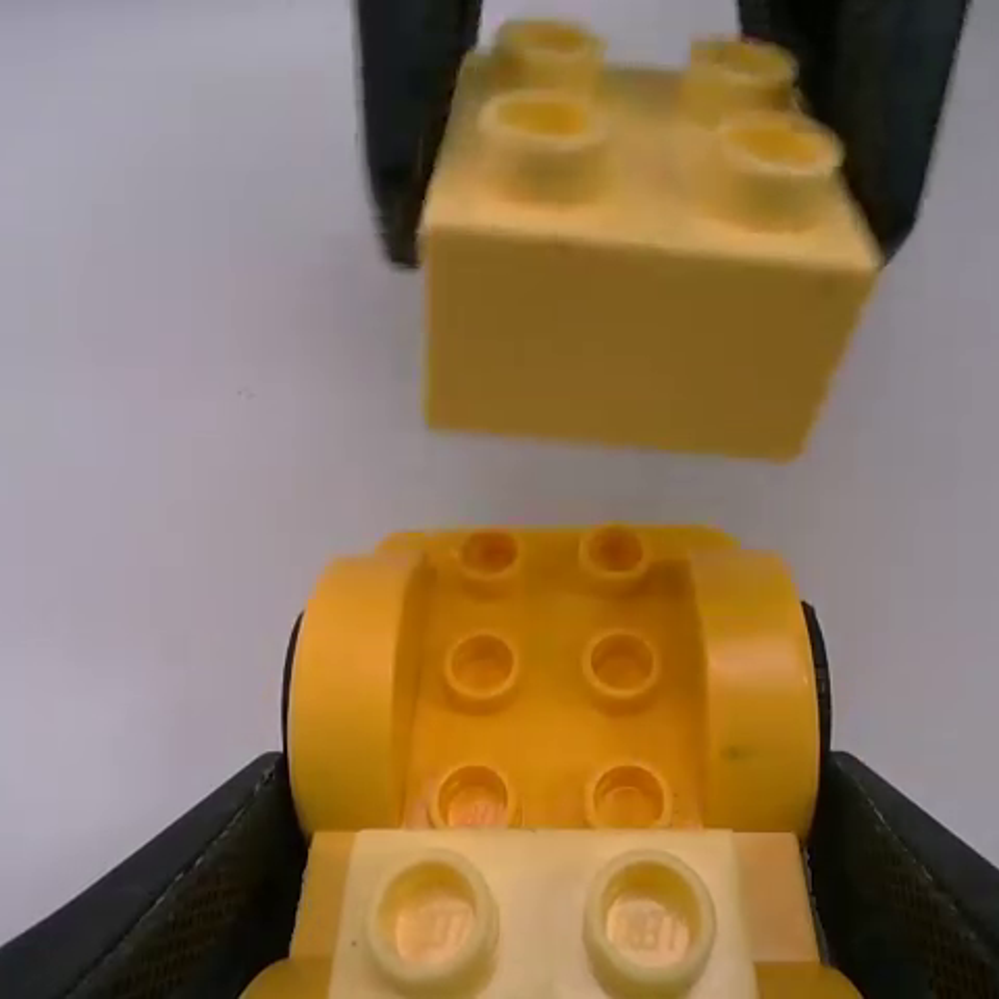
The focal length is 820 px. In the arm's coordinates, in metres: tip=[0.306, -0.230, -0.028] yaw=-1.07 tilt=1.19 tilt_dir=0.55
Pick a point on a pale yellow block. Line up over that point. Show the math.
Pale yellow block: pixel (535, 912)
Where the gripper would land: (546, 802)
Error right in the image ≈ 0.003 m
Error up in the image ≈ -0.020 m
Image right, in the arm's axes = (cos(yaw), sin(yaw)) = (cos(-1.07), sin(-1.07)) = (0.480, -0.877)
Image up, in the arm's axes = (-sin(yaw), cos(yaw)) = (0.877, 0.480)
Move = error right × image right + error up × image up = 0.003 × (0.480, -0.877) + (-0.020) × (0.877, 0.480) = (-0.016, -0.012) m
Target = tip + move = (0.306, -0.230) + (-0.016, -0.012) = (0.290, -0.242) m
Distance to move = √((-0.016)² + (-0.012)²) = 0.02000 m
Lined up to begin with (within 0.02 m)? 0.02000 ≥ 0.02, so no
